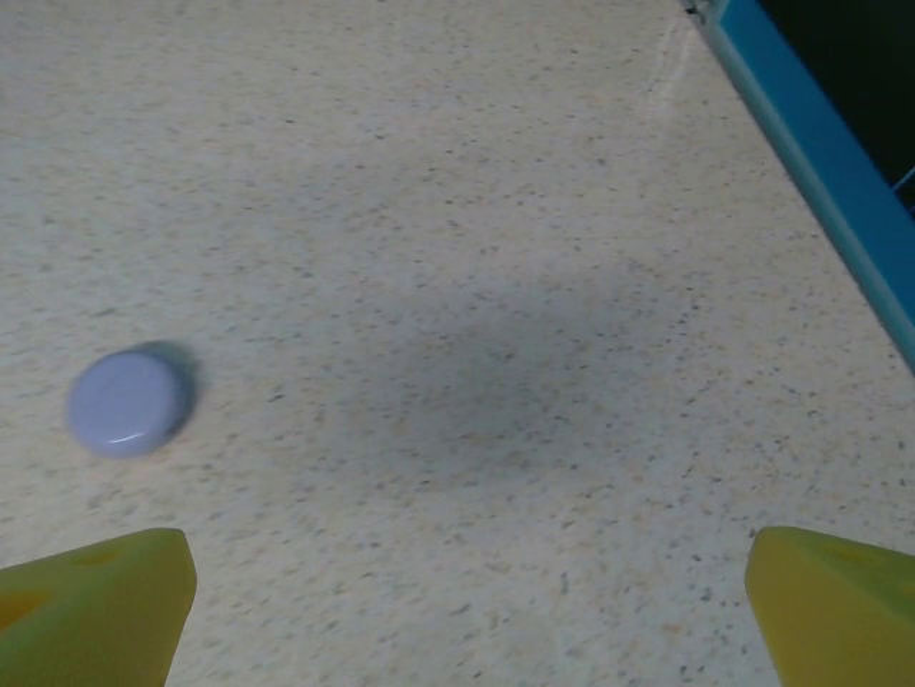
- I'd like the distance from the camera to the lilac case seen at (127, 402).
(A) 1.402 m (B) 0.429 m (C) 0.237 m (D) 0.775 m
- C
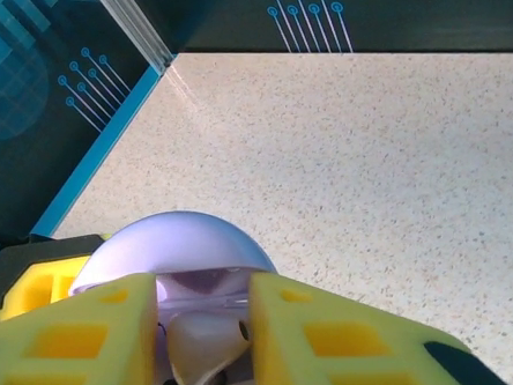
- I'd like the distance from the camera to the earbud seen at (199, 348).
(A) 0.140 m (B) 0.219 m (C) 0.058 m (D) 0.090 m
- D
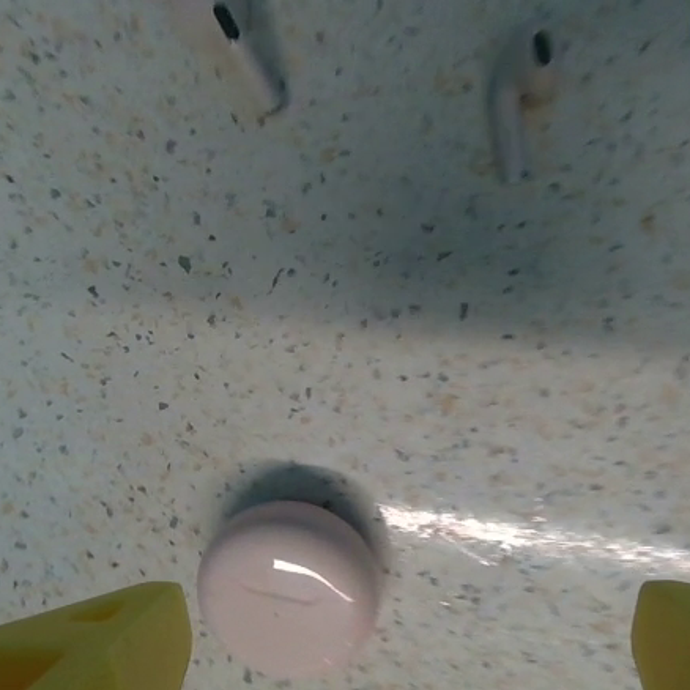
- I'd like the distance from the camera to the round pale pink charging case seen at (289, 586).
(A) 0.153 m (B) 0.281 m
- A
